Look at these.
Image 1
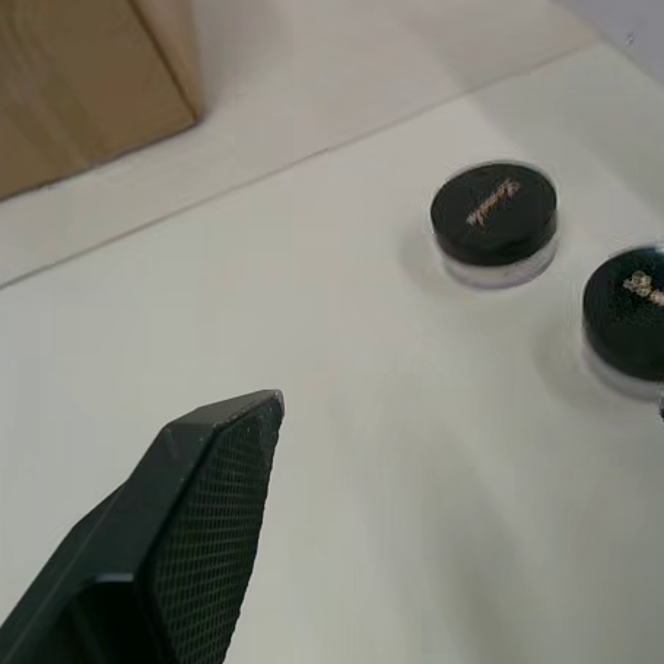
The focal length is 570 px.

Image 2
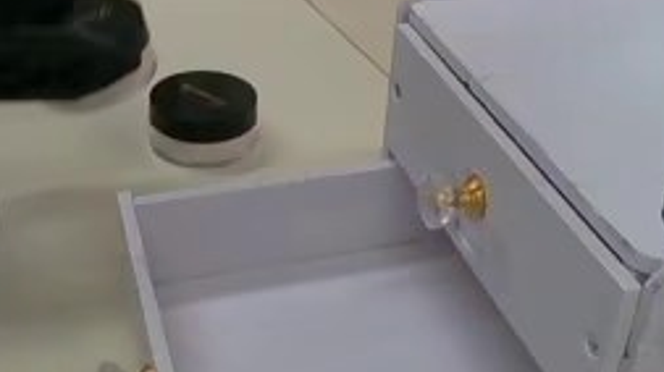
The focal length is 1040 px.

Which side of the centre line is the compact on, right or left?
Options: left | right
left
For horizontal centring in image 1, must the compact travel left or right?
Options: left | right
left
